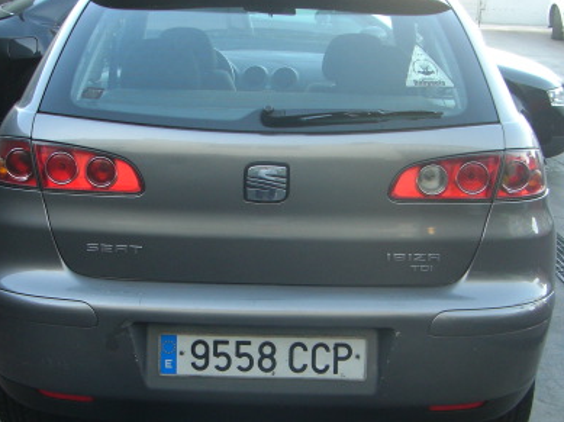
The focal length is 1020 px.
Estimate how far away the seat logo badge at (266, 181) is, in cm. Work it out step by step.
Edges: (243, 183), (288, 183)
Actual size: about 11.4 cm
Size in pixels = 288 - 243 = 45 px
Depth = focal length * actual size / size in pixels = 1020 * 11.4 / 45 = 258.4 cm
